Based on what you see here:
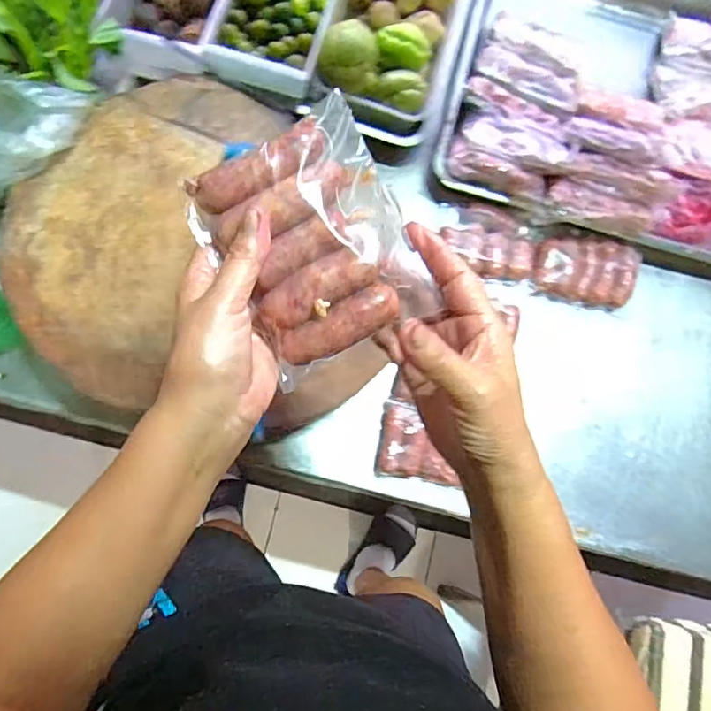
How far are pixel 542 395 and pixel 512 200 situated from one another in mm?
262

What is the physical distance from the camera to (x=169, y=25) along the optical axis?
0.68m

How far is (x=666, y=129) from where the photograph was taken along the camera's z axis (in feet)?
2.44

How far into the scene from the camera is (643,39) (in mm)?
816

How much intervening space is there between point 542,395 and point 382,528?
63.4cm

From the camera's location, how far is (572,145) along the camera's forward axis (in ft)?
2.27

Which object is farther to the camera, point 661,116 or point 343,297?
point 661,116

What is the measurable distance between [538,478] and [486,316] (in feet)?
0.33

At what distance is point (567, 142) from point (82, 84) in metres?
0.58

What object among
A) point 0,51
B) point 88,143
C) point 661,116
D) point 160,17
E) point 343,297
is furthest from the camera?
point 661,116

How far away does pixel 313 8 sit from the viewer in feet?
2.16

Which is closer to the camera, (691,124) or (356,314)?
(356,314)

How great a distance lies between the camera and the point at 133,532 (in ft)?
0.90

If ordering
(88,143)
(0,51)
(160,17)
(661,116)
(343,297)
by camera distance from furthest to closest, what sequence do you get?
(661,116)
(160,17)
(88,143)
(0,51)
(343,297)

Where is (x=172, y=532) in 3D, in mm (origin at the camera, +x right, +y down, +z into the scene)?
(-105, 102, 296)

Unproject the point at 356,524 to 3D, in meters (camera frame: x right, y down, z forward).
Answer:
(0.001, 0.405, 1.260)

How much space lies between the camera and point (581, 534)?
69.2cm

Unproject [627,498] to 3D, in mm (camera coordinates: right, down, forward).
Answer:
(346, 184, 705)

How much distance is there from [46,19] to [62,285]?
0.880 feet

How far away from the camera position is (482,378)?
29.8cm

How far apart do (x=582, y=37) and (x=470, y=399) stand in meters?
0.79

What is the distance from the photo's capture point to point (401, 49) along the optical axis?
66.3cm

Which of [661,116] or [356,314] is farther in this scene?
[661,116]
